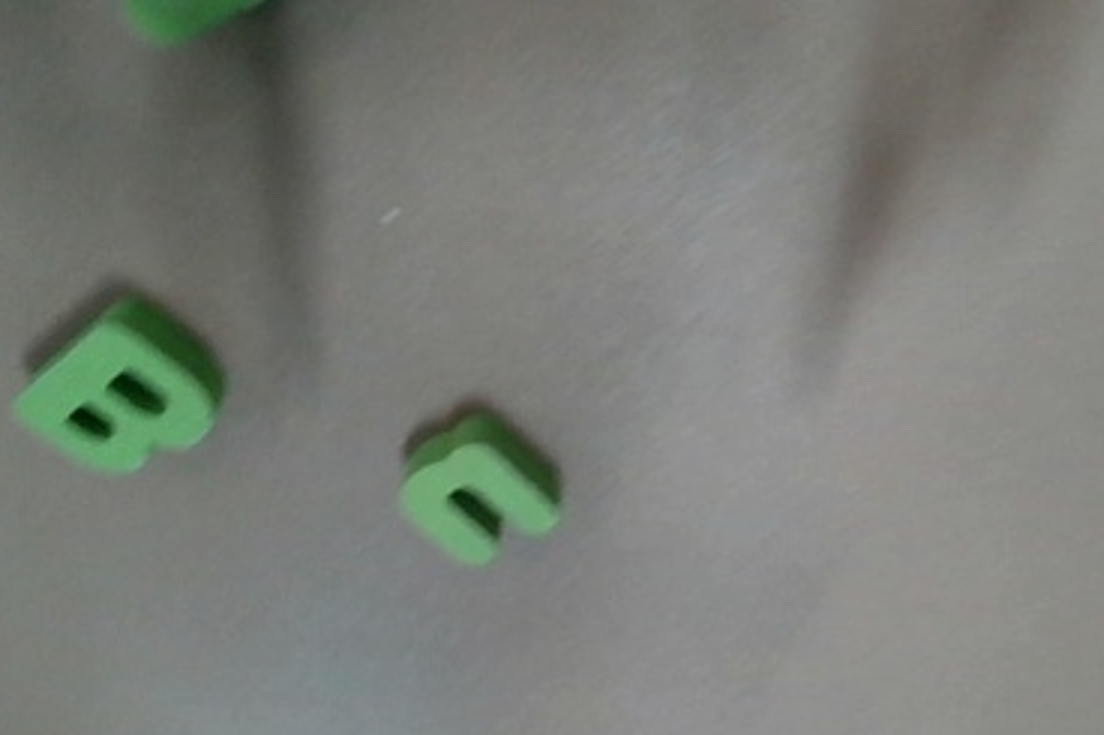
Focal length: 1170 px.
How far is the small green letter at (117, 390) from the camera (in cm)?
18.7
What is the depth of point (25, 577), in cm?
23.1
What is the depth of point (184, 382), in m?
0.186
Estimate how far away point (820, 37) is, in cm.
15.3
